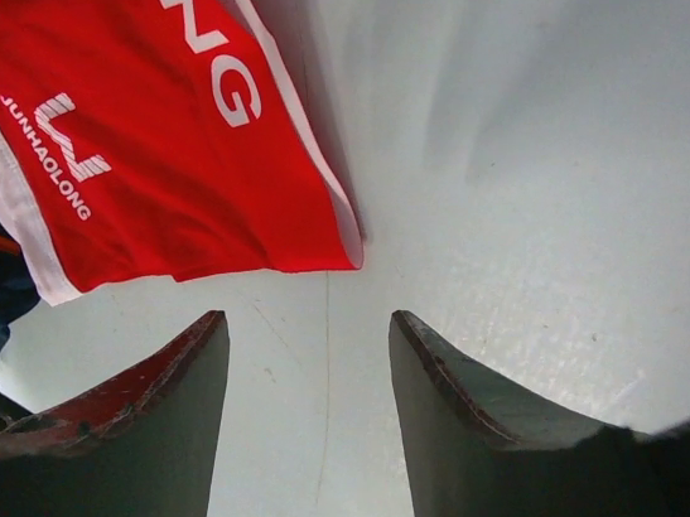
Distance of the spot at (197, 192) from the lens?
20.6 centimetres.
Guess how far the spot at (496, 158) is from the lens.
15.3 centimetres.
Out of the spot at (630, 146) and the spot at (534, 342), which is closer in?
The spot at (630, 146).
Say how far the spot at (561, 267) is from the spot at (496, 158).
3.7 centimetres.
What distance is the spot at (561, 267) from the camera at?
16.0 centimetres.
Quick one: the spot at (553, 269) or the spot at (85, 199), which is farther out from the camera?
The spot at (85, 199).
